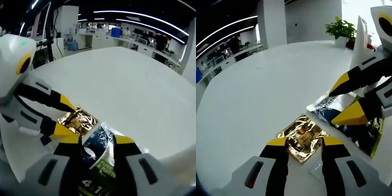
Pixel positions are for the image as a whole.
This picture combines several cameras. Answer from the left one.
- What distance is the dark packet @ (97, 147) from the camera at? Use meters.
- 0.133 meters.
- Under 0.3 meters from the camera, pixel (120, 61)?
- Nope.
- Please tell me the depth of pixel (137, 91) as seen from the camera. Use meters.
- 0.262 meters.
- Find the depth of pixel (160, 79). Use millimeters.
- 357 millimeters.
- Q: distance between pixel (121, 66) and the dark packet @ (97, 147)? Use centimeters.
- 37.2 centimeters.
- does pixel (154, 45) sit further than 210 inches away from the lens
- Nope.
